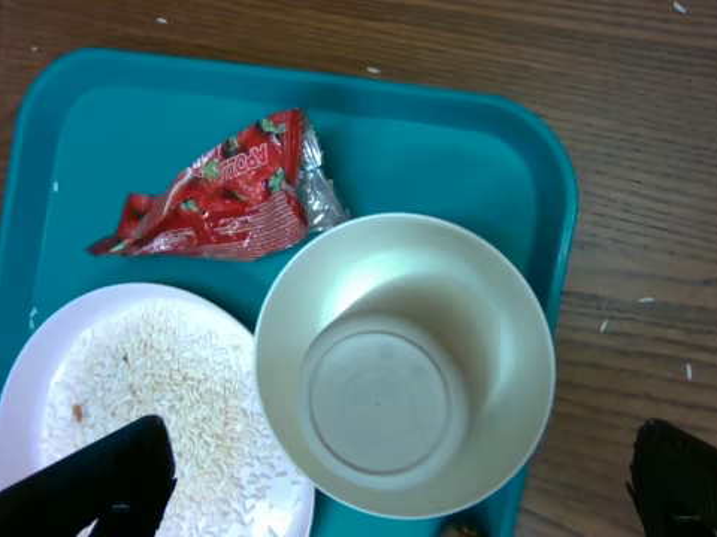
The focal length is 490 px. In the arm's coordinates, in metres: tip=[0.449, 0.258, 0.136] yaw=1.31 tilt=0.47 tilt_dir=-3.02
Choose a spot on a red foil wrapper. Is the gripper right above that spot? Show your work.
Red foil wrapper: pixel (233, 208)
Going straight down, the gripper lands at: (431, 383)
Offset right in the picture ≈ -0.100 m
Offset up in the picture ≈ 0.061 m
Picture right, in the arm's axes = (cos(yaw), sin(yaw)) = (cos(1.31), sin(1.31)) = (0.258, 0.966)
Picture up, in the arm's axes = (-sin(yaw), cos(yaw)) = (-0.966, 0.258)
Move = offset right · picture right + offset up · picture up = -0.100 · (0.258, 0.966) + 0.061 · (-0.966, 0.258) = (-0.085, -0.081) m
New position = tip + move = (0.449, 0.258) + (-0.085, -0.081) = (0.364, 0.177) m
Distance to move = √((-0.085)² + (-0.081)²) = 0.117 m
Lined up (within 0.02 m)? 0.117 ≥ 0.02, so no
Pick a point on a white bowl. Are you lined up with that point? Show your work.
White bowl: pixel (402, 266)
Going straight down, the gripper lands at: (431, 383)
Offset right in the picture ≈ -0.017 m
Offset up in the picture ≈ 0.035 m
Picture right, in the arm's axes = (cos(yaw), sin(yaw)) = (cos(1.31), sin(1.31)) = (0.258, 0.966)
Picture up, in the arm's axes = (-sin(yaw), cos(yaw)) = (-0.966, 0.258)
Move = offset right · picture right + offset up · picture up = -0.017 · (0.258, 0.966) + 0.035 · (-0.966, 0.258) = (-0.038, -0.007) m
New position = tip + move = (0.449, 0.258) + (-0.038, -0.007) = (0.411, 0.251) m
Distance to move = √((-0.038)² + (-0.007)²) = 0.039 m
Lined up (within 0.02 m)? 0.039 ≥ 0.02, so no
